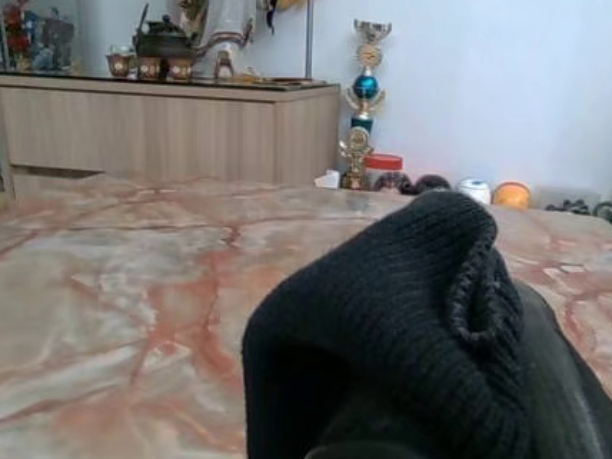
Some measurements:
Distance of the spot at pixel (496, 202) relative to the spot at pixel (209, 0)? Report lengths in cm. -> Looks like 85.1 cm.
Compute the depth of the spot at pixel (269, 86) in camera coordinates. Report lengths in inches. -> Roughly 41.6 in from the viewpoint.
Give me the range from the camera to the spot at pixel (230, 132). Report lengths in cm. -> 108.3 cm from the camera.
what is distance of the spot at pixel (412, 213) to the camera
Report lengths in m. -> The spot at pixel (412, 213) sits about 0.072 m away.
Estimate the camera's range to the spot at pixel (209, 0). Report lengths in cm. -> 133.0 cm from the camera.
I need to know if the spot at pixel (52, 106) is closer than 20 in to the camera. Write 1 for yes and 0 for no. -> 0
